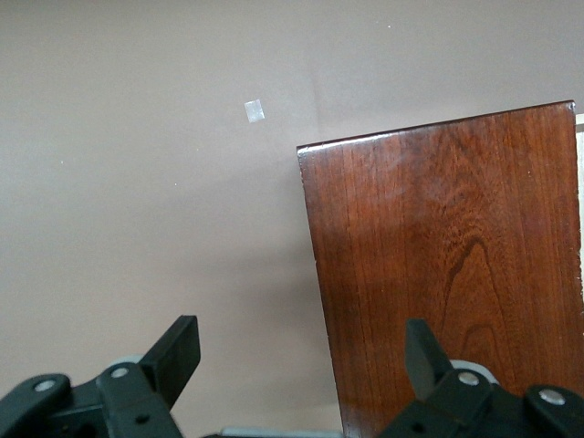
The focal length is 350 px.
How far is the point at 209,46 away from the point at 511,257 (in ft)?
1.568

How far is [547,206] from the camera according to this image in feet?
1.087

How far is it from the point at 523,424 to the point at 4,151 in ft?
2.325

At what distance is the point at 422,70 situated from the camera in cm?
51.1

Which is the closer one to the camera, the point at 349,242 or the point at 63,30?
the point at 349,242

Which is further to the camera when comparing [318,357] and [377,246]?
[318,357]

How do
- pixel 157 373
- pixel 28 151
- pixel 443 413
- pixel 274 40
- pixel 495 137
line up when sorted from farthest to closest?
pixel 28 151 → pixel 274 40 → pixel 495 137 → pixel 157 373 → pixel 443 413

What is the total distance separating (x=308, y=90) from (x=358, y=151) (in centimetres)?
23.3

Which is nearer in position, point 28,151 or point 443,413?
point 443,413

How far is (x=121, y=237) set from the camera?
56.3cm

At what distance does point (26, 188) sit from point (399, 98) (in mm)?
596

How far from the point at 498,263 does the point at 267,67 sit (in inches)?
15.73

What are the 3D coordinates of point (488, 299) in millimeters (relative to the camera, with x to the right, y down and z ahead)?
(191, 76, 347)

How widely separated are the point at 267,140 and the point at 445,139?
279mm

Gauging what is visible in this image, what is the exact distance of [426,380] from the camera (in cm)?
10.9

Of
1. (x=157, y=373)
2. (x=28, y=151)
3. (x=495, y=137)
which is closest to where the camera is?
(x=157, y=373)

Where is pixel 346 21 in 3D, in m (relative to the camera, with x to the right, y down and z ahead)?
(0.074, -0.290, 0.505)

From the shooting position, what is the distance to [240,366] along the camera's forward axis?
58.9cm

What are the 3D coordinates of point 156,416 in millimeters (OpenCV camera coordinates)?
(-32, 45, 82)

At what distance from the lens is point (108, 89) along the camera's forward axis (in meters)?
0.529

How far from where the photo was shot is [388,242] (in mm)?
342

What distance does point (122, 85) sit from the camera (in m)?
0.528

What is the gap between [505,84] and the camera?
510 mm
